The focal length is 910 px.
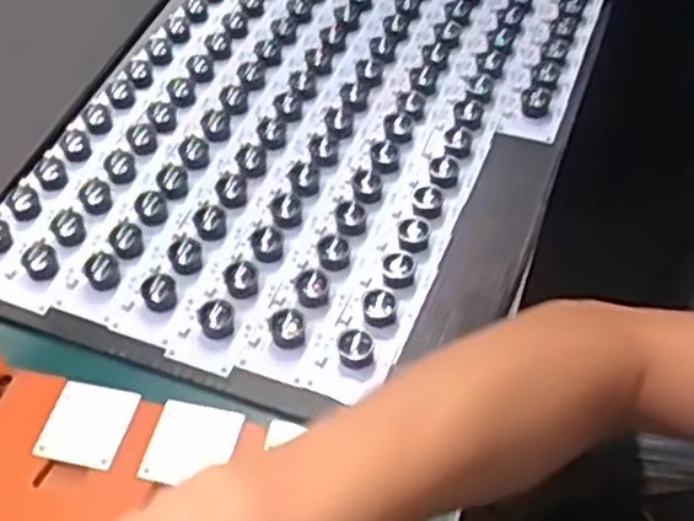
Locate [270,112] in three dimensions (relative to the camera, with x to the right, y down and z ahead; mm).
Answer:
(-58, -112, 684)

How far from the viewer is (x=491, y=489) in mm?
367

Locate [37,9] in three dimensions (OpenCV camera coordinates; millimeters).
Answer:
(-297, -242, 857)

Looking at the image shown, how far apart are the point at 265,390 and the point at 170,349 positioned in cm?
6.8

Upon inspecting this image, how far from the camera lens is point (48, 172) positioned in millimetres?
645

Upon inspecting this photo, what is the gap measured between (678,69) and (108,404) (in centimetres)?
123.5

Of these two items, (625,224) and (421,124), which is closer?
(421,124)

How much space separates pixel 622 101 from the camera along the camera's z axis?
61.67 inches

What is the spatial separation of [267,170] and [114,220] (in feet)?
0.375

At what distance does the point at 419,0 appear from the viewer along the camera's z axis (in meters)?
0.790

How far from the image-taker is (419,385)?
36.2 centimetres

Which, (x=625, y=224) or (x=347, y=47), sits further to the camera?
(x=625, y=224)

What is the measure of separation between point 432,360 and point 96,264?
284 mm

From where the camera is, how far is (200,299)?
1.888 feet

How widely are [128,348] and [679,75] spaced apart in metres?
1.193

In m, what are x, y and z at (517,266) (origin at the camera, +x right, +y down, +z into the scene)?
(0.115, 0.004, 0.617)

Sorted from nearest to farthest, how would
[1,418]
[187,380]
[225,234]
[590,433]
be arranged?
[590,433]
[1,418]
[187,380]
[225,234]

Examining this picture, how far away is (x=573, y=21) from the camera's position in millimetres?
764

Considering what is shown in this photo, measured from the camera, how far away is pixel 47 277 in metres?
0.587

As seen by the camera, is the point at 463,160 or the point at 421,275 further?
the point at 463,160

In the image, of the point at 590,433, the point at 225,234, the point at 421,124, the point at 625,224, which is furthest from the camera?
the point at 625,224

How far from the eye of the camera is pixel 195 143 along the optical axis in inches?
26.08

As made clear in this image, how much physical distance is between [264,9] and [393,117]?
0.189m
